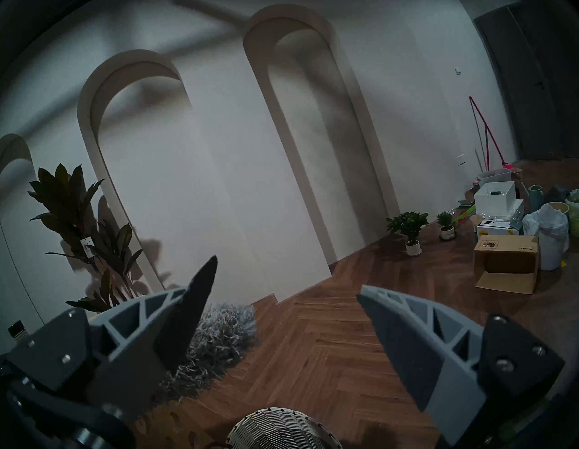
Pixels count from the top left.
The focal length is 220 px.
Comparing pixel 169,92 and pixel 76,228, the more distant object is pixel 169,92.
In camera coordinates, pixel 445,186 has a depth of 6.7 feet.
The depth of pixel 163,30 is 4.3 feet.
